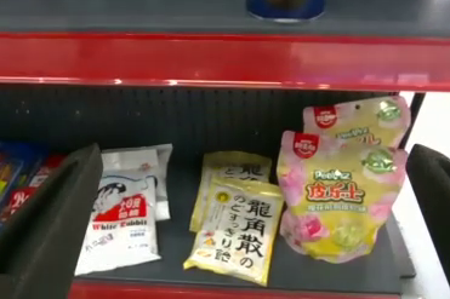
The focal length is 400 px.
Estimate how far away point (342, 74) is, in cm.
32.1
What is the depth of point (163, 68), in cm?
32.9
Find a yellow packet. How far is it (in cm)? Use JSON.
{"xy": [238, 233], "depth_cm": 65.9}
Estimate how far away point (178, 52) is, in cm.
32.3
